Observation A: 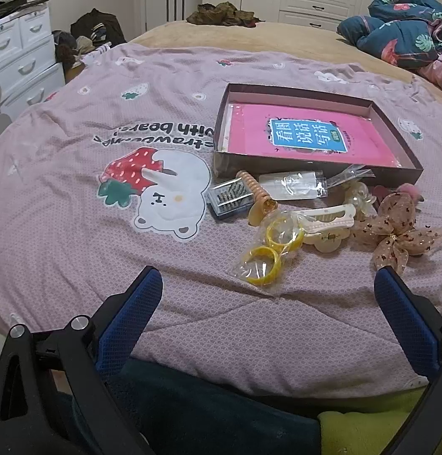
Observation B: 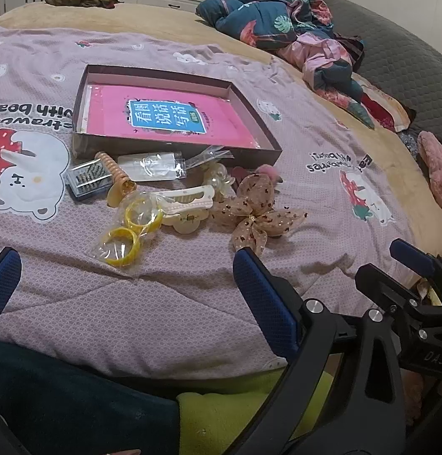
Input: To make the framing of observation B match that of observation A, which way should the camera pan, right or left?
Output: left
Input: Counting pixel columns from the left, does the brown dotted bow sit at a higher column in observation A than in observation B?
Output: yes
